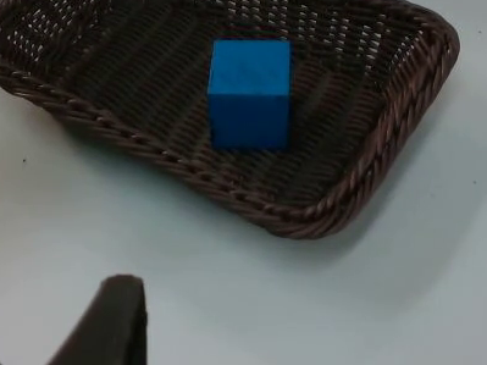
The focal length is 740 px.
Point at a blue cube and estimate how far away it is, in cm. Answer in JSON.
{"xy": [249, 93], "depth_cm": 44.3}
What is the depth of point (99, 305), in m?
0.10
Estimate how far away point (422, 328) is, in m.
0.41
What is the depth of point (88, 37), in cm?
56.5
